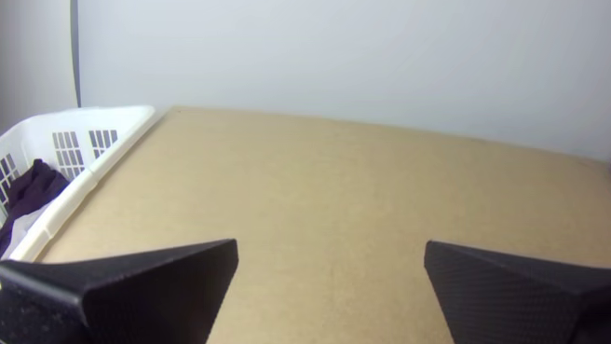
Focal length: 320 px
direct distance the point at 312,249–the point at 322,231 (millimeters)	28
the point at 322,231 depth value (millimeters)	316
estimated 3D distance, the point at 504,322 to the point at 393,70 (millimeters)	631
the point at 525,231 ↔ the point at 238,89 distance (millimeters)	604
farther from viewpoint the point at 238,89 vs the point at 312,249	point at 238,89
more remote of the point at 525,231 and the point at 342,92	point at 342,92
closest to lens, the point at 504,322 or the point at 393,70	point at 504,322
